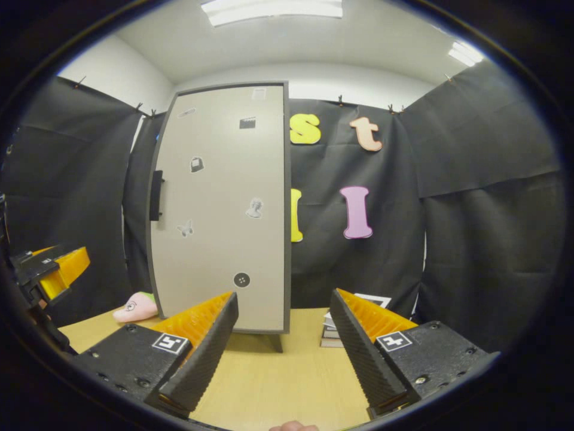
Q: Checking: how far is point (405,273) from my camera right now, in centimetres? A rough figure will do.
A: ~93 cm
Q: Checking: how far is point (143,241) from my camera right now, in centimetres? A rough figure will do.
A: ~92 cm
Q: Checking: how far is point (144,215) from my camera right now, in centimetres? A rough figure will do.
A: ~93 cm
